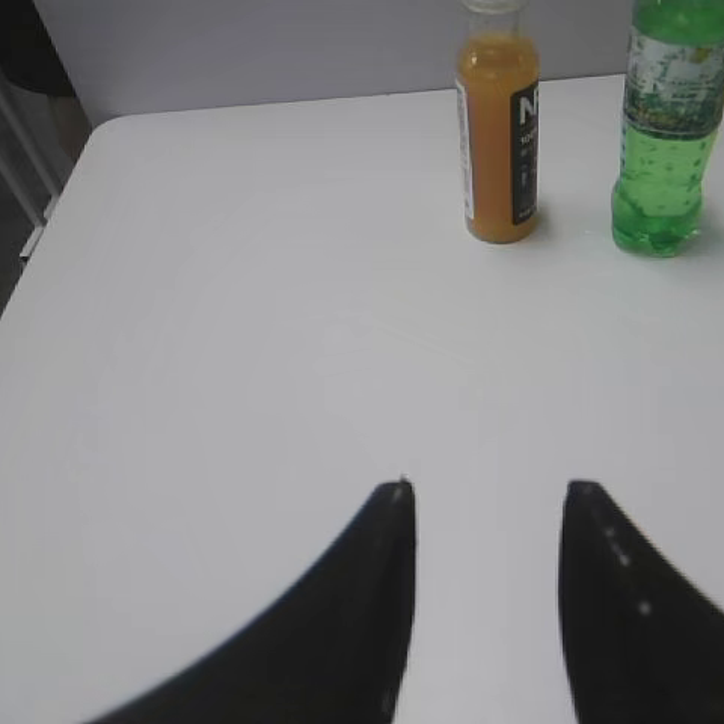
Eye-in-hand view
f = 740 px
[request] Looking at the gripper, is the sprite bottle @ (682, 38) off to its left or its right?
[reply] right
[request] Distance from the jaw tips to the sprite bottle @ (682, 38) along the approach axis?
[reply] 0.304m
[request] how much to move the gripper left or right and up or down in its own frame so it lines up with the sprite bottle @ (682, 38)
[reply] 0.101m to the right / 0.084m up
